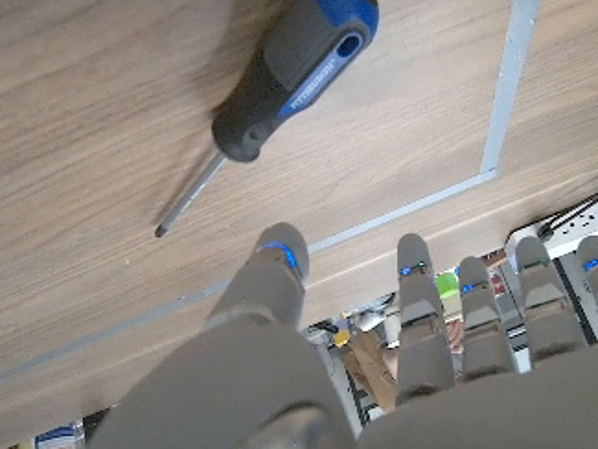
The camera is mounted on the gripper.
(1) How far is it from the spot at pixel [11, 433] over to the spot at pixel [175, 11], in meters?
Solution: 0.725
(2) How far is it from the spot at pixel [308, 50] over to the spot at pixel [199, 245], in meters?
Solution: 0.215
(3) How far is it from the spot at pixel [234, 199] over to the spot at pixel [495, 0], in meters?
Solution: 0.211
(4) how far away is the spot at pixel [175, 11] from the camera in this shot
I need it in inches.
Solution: 7.9
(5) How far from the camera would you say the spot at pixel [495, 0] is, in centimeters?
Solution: 22.3
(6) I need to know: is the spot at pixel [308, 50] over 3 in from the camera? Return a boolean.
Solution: True
